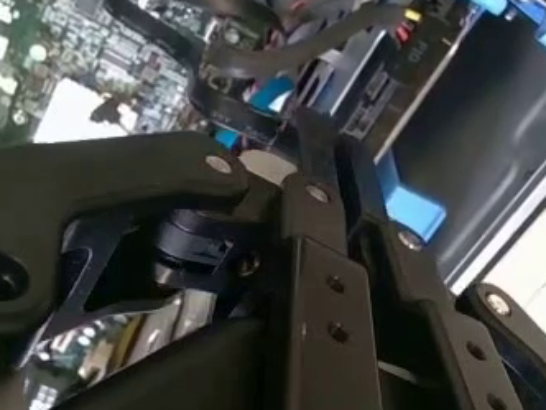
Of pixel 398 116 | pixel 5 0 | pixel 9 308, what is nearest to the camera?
pixel 9 308

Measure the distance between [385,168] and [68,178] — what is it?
0.161 meters

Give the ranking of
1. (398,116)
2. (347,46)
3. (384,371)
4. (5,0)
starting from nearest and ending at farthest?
(384,371)
(398,116)
(347,46)
(5,0)

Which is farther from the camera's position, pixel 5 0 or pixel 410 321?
pixel 5 0

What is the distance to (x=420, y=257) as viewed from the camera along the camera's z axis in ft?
0.397

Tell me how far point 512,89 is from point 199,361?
21.7 cm

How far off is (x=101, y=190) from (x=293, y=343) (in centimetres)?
3.4

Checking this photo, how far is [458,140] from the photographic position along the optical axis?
11.00 inches

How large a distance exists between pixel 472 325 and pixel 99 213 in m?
0.059

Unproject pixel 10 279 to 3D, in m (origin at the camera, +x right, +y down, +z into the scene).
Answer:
(-0.029, 0.008, 0.074)

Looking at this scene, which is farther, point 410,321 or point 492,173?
point 492,173

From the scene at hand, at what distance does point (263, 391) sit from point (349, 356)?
0.012 meters

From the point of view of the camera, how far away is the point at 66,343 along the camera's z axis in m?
0.438

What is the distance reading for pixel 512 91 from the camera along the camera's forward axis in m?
0.258

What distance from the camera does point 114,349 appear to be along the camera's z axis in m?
0.445

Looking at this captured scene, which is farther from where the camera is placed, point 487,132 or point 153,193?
point 487,132

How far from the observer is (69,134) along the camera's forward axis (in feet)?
1.197

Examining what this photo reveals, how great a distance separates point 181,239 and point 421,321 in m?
0.040

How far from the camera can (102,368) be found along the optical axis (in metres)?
0.453

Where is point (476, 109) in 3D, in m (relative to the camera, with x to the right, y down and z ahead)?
(0.088, -0.041, 0.277)

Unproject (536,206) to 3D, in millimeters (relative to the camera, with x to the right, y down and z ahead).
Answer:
(89, 1, 215)

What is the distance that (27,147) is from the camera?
92 millimetres

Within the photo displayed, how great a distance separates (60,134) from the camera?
0.366 metres
